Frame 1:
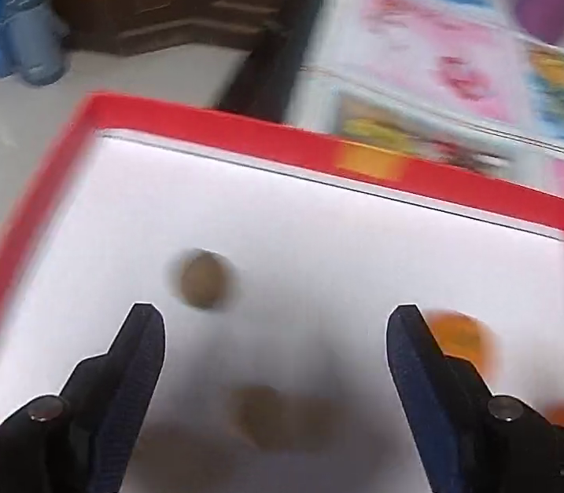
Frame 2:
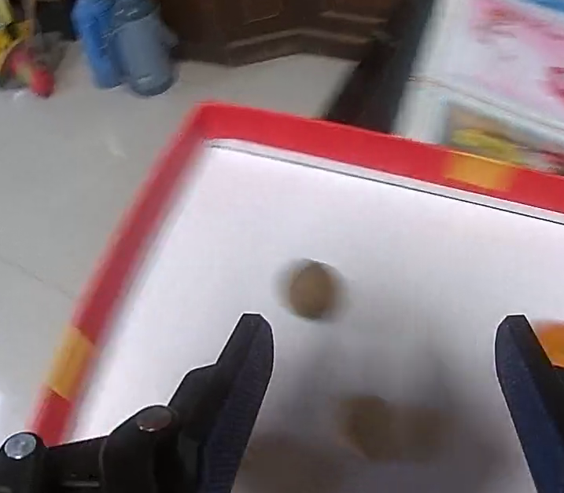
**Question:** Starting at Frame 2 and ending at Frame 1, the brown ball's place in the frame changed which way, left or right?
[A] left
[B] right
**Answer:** [A]

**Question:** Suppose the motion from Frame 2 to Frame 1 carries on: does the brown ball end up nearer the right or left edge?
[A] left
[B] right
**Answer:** [A]

